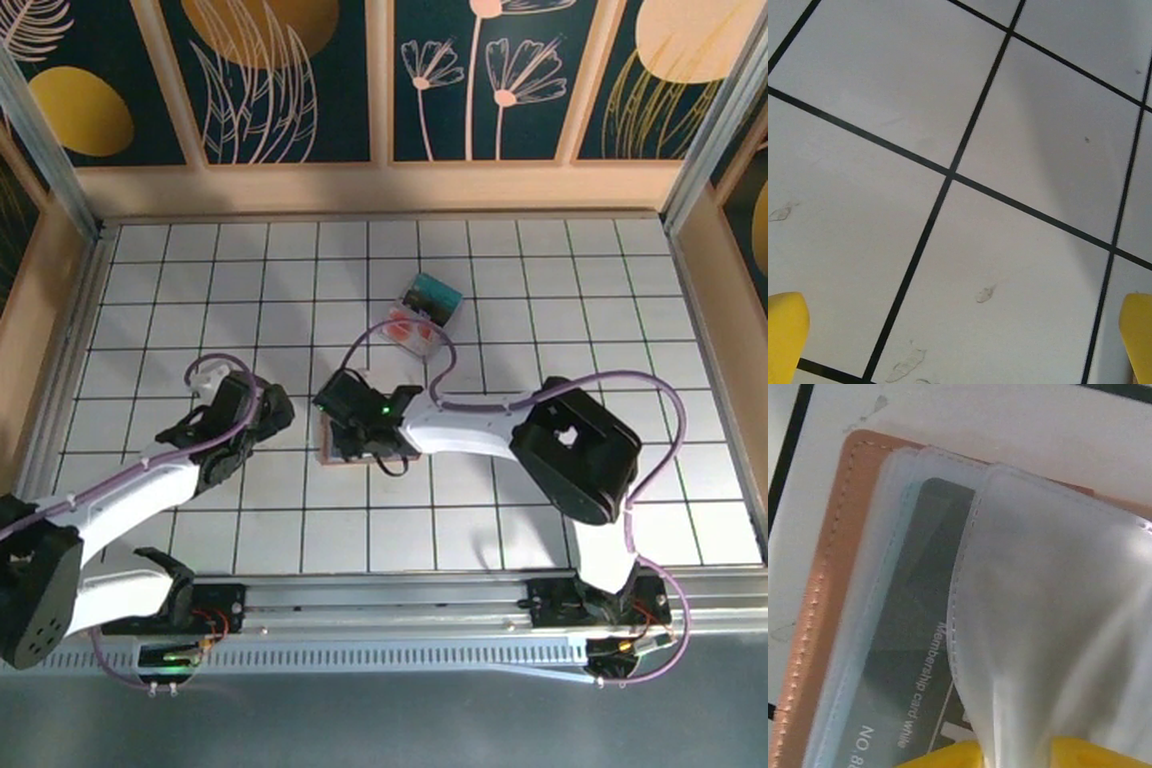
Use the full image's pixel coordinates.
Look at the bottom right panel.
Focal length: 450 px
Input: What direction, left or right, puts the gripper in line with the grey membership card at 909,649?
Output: left
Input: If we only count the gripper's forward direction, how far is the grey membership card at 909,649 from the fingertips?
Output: 1.9cm
